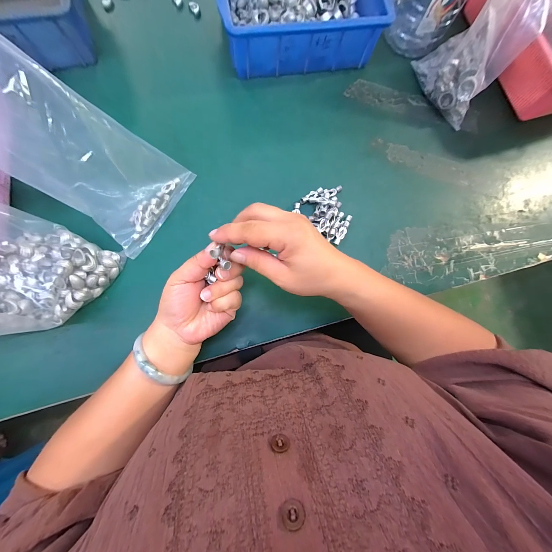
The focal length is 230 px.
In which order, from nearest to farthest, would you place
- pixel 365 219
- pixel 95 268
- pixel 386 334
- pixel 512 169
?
pixel 386 334 → pixel 95 268 → pixel 365 219 → pixel 512 169

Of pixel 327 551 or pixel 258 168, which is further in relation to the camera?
pixel 258 168

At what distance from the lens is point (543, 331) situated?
1111mm

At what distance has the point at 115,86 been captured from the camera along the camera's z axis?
35.5cm

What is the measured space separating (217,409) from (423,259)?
336 millimetres

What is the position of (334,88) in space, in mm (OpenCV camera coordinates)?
(96, -309, 386)

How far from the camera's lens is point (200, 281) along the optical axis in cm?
23.7

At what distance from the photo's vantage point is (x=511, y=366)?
0.672 feet

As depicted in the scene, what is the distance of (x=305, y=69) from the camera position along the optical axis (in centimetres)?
37.8

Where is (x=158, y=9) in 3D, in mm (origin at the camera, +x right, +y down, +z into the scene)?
(-196, -447, 393)

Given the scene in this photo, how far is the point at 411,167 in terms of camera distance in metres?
0.370

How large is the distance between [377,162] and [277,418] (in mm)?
375

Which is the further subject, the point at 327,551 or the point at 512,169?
the point at 512,169

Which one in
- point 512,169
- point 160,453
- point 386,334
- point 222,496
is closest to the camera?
point 222,496

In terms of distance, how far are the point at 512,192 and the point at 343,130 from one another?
0.291 meters

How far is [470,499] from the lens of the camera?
128 millimetres

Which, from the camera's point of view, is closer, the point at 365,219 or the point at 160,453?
the point at 160,453

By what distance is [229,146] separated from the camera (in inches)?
13.98

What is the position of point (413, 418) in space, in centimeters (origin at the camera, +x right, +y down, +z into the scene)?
(9.6, 10.0, 16.5)

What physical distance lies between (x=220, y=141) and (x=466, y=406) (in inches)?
16.78

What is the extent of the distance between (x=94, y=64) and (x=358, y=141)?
42.3cm

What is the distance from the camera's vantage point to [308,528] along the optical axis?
12.7 centimetres

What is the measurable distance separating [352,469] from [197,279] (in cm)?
19.0
